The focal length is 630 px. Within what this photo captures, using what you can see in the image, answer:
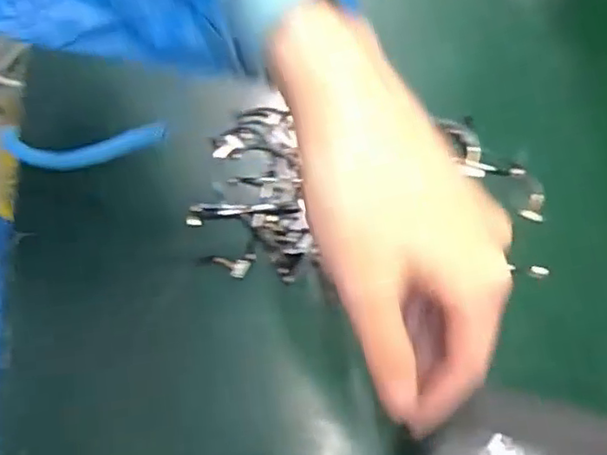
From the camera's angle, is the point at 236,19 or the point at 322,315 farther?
the point at 322,315

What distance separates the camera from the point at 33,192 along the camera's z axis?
38.5 centimetres

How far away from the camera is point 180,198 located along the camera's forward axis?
390mm

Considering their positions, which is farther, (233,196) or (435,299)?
(233,196)

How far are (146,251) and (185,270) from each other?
26 millimetres

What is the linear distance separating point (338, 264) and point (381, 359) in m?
0.037

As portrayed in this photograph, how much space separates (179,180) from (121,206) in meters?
0.039

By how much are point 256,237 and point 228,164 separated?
0.174ft

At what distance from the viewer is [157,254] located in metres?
0.381

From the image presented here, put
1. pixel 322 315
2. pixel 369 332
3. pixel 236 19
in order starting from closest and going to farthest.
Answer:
pixel 236 19, pixel 369 332, pixel 322 315

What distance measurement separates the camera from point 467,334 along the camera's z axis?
0.699 feet

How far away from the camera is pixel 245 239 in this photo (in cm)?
38.2

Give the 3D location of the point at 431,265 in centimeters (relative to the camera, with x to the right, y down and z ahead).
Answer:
(4.1, 1.2, 20.2)

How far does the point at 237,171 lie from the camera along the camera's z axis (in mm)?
397

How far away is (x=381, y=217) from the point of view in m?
0.197

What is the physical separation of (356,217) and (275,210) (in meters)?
0.192

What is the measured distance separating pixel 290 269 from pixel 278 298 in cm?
1.9

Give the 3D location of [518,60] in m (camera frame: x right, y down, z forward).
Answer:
(0.148, -0.115, 0.434)

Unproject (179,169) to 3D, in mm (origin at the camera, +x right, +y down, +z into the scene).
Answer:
(-79, -37, 396)

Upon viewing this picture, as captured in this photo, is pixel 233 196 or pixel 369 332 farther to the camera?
pixel 233 196

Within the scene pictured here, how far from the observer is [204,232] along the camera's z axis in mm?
384

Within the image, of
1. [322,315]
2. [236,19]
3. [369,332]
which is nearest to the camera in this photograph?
[236,19]

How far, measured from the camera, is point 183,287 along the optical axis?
0.379m
